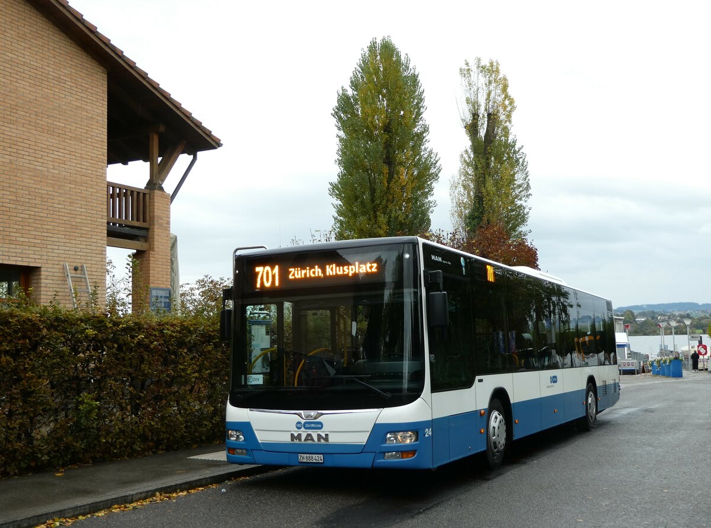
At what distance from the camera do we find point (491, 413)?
32.5 ft

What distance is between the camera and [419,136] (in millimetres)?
31297

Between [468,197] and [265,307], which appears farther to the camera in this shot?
[468,197]

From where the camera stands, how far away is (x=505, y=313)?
10.8 m

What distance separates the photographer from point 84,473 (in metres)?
9.27

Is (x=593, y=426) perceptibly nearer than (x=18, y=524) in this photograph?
No

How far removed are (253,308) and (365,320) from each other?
1456mm

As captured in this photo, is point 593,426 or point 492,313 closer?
point 492,313

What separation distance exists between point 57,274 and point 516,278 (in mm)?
10231

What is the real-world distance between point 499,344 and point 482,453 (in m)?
1.45

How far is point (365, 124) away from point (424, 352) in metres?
24.0

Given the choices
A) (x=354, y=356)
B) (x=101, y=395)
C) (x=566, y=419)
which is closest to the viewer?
(x=354, y=356)

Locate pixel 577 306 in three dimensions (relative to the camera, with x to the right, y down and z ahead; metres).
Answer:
(4.34, 0.82, 15.12)

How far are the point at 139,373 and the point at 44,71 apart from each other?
962cm

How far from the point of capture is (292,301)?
8641 millimetres

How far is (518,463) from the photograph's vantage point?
35.2 feet

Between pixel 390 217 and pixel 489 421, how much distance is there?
20.9 m

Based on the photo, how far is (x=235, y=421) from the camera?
8703 millimetres

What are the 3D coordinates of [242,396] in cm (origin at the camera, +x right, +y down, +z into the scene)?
(-128, 149, 873)

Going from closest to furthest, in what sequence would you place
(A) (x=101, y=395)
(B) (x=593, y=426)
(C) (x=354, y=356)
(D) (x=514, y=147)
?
1. (C) (x=354, y=356)
2. (A) (x=101, y=395)
3. (B) (x=593, y=426)
4. (D) (x=514, y=147)

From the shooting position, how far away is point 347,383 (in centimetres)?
808

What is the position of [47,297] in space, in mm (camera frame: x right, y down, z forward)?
(-6549, 705, 16469)

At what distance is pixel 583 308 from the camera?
15.6 m
